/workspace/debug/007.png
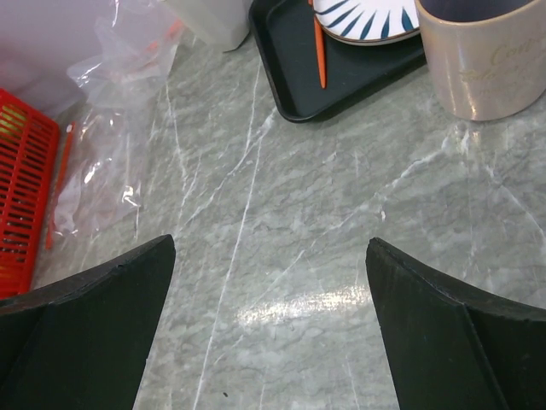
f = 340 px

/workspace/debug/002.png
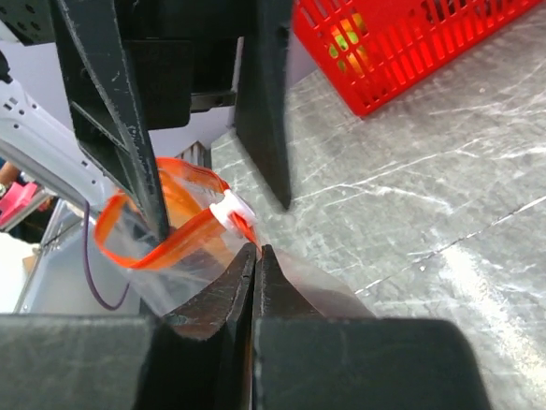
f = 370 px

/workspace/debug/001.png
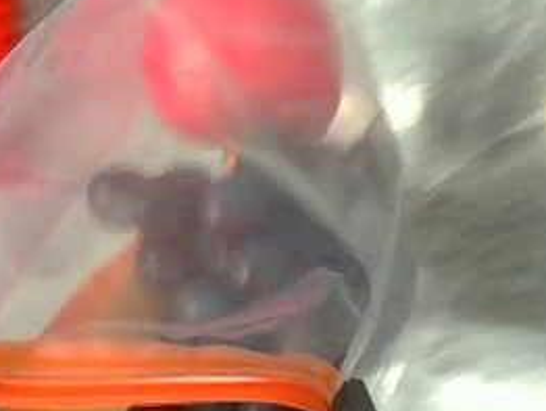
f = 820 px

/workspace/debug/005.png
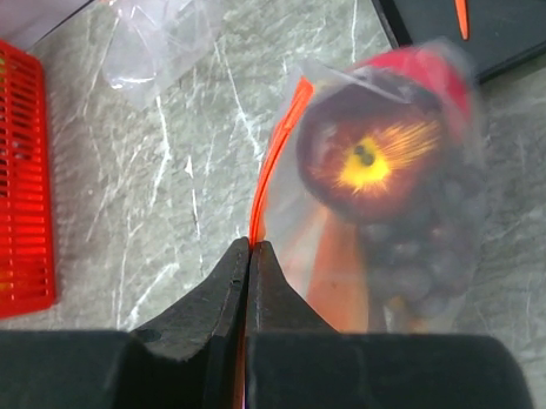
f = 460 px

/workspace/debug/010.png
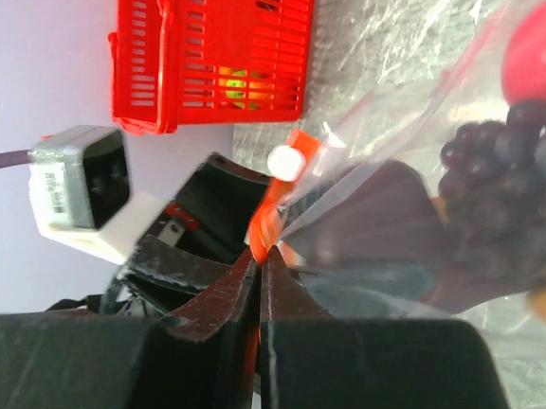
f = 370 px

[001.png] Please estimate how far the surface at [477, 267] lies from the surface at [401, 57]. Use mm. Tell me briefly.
roughly 118 mm
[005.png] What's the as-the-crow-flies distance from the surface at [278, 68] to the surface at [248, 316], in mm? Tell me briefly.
I'd say 419 mm.
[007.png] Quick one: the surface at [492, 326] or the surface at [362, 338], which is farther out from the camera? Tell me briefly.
I think the surface at [362, 338].
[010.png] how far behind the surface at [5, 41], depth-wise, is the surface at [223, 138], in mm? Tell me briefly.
My estimate is 237 mm.
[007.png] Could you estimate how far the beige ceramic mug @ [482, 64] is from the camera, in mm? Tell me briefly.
Its depth is about 217 mm.
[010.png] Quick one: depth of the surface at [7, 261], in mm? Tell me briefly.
About 660 mm.
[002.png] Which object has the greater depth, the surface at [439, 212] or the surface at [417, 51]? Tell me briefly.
Farther: the surface at [417, 51]
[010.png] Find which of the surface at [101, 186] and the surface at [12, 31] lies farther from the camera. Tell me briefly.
The more distant is the surface at [12, 31].
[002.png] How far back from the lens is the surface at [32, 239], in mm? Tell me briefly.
Close to 1541 mm.
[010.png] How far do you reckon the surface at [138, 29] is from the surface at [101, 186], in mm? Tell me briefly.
Best guess: 613 mm.
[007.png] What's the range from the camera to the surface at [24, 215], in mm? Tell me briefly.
About 595 mm from the camera.
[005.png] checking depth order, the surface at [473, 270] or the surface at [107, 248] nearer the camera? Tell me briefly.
The surface at [473, 270], by the look of it.
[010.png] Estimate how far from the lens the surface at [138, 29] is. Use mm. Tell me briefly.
The camera is 684 mm from the surface at [138, 29].
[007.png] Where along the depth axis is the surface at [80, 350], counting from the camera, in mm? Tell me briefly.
Looks like 82 mm.
